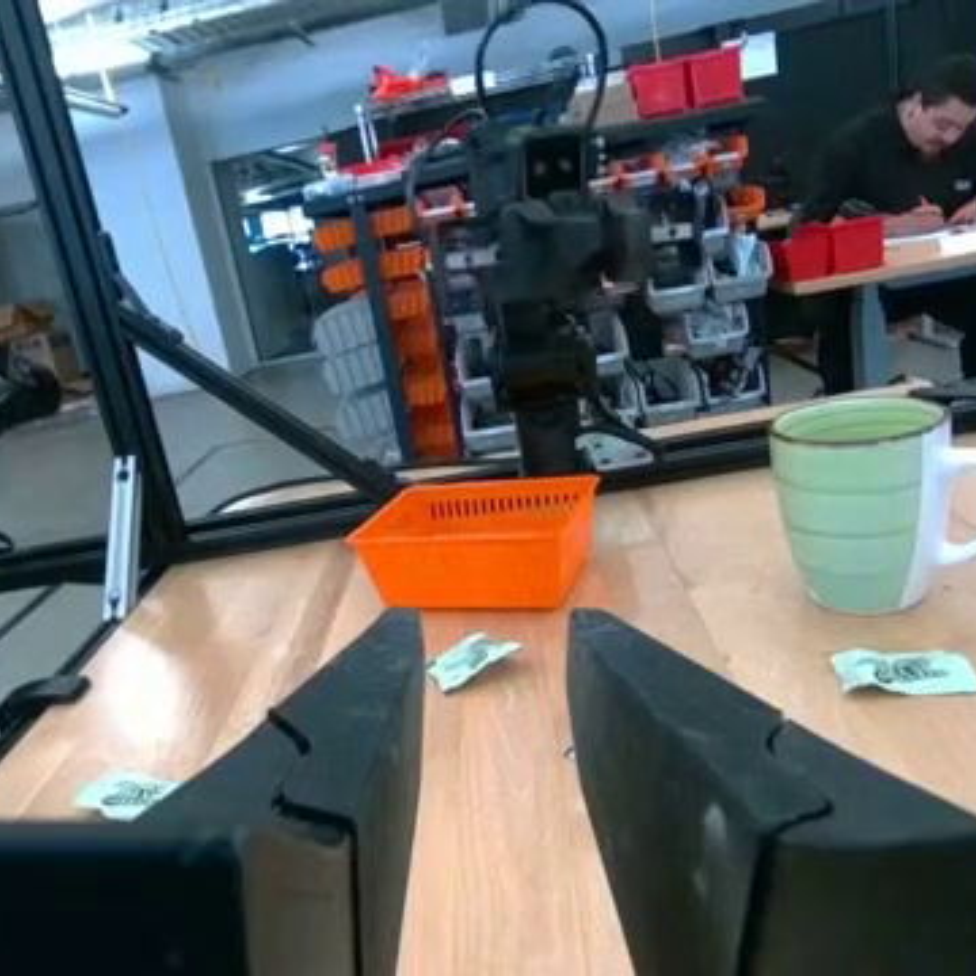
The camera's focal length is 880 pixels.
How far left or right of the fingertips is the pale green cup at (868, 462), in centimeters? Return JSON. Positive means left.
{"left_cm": -21.9}
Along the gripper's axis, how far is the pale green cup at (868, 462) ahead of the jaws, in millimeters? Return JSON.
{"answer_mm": 316}
